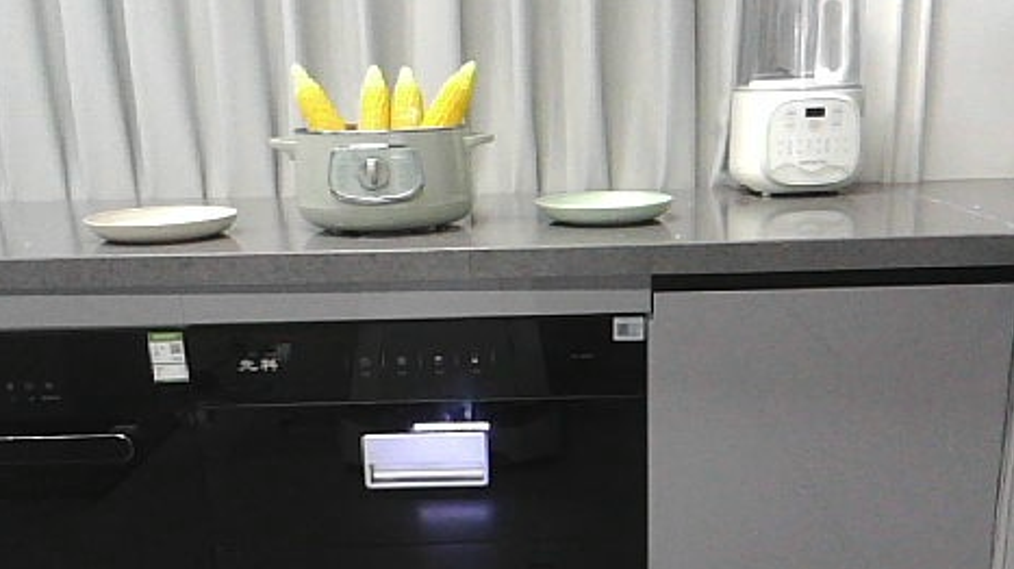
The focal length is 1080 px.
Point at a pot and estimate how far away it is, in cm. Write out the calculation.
Location: (404, 176)
Edge pixels: (380, 131), (383, 231)
Size in pixels = √((383 - 380)² + (231 - 131)²) = 100 px
Real size ≈ 12.6 cm
Distance from the camera = focal length × real size / size in pixels = 1080 × 12.6 / 100 = 136.1 cm
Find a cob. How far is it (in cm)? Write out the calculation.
Location: (448, 109)
Edge pixels: (437, 128), (474, 69)
Size in pixels = √((474 - 437)² + (128 - 69)²) = 70 px
Real size ≈ 9.6 cm
Distance from the camera = focal length × real size / size in pixels = 1080 × 9.6 / 70 = 148.1 cm
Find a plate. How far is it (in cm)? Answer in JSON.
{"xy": [155, 224], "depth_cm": 139.6}
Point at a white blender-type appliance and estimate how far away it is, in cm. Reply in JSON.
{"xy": [795, 98], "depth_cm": 167.2}
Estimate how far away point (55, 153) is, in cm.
193.3
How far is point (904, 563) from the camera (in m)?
1.468
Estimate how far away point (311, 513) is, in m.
1.443
